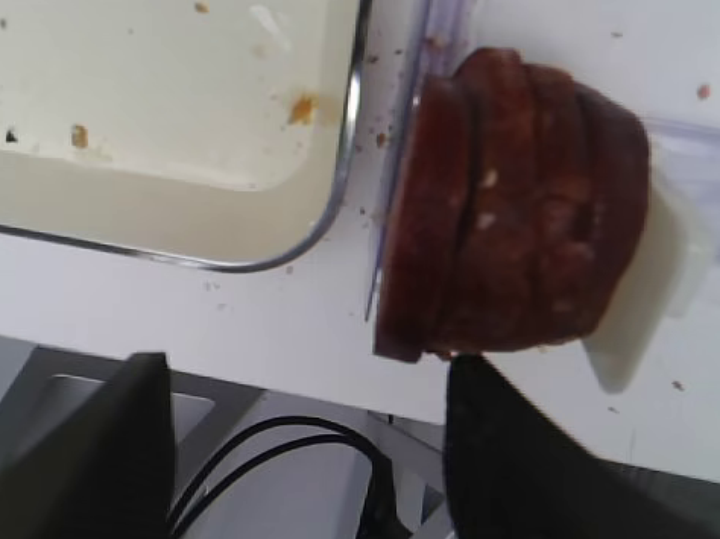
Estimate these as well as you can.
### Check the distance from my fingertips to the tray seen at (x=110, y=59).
11.2 cm

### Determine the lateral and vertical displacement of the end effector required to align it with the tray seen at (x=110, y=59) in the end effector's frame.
left by 5.0 cm; up by 4.0 cm

